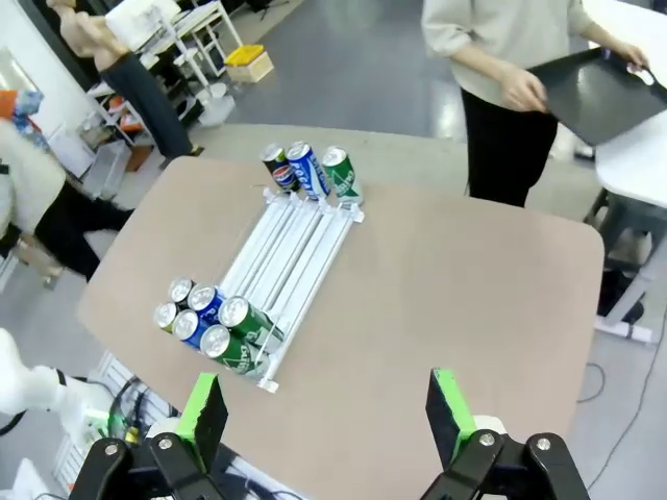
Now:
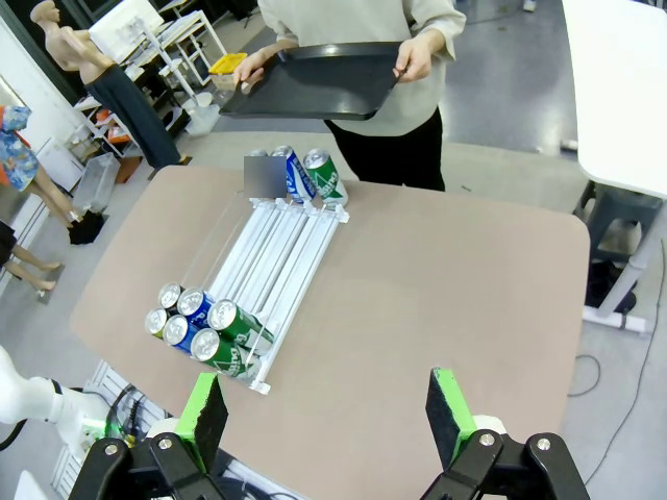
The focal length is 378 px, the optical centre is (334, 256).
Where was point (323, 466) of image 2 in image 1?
[329, 467]
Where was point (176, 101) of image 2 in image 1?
[190, 91]
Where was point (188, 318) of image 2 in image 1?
[198, 313]
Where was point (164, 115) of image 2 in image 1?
[177, 104]
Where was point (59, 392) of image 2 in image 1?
[63, 382]
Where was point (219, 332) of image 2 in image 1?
[229, 329]
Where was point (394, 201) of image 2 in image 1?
[411, 202]
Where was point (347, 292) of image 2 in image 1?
[360, 292]
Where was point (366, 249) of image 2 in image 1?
[380, 250]
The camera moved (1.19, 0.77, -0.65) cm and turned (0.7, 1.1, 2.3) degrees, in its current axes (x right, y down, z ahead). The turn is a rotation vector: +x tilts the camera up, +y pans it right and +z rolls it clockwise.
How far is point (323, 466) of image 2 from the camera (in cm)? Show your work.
Same point in image 1: (329, 467)
Lens distortion: too large to triangulate
Depth by eye ≈ 51.9 cm
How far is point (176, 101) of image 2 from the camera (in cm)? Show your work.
Same point in image 1: (190, 91)
Lens distortion: too large to triangulate
Depth by eye ≈ 308.8 cm
